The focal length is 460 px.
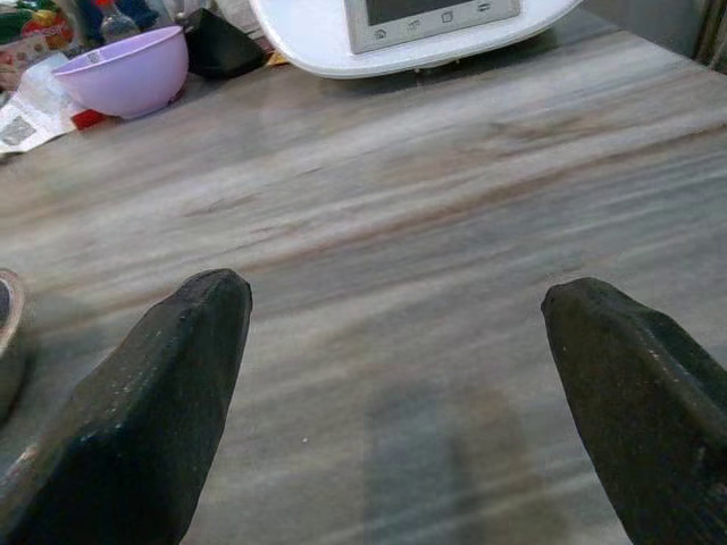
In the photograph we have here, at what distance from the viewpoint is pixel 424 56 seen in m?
0.323

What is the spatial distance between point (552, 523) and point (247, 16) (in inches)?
22.83

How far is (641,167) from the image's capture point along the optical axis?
0.191m

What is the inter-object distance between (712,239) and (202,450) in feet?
0.543

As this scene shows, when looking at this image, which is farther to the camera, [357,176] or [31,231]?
[31,231]

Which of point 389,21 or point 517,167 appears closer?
point 517,167

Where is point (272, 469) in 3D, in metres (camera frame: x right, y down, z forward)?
(-0.025, 0.056, 0.126)

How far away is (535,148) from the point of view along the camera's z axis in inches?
8.85

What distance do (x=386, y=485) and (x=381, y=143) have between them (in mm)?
206

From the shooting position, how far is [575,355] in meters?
0.088

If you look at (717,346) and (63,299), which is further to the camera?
(63,299)

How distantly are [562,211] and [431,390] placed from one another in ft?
0.316

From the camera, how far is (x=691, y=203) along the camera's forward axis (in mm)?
166

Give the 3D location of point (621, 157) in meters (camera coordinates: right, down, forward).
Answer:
(0.114, -0.048, 0.200)

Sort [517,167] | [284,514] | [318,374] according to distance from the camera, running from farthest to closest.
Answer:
1. [517,167]
2. [318,374]
3. [284,514]

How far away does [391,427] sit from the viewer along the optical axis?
0.416 feet

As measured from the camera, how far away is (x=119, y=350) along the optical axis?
6.8cm

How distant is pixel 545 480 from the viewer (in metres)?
0.106

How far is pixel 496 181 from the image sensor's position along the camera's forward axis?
0.210 meters

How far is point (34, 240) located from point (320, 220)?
20.7 centimetres

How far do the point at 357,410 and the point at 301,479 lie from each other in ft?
0.079

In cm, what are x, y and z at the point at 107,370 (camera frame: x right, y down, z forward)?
(-3.5, 1.4, 6.4)

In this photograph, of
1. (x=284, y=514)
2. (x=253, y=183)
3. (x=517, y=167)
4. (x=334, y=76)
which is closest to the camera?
(x=284, y=514)
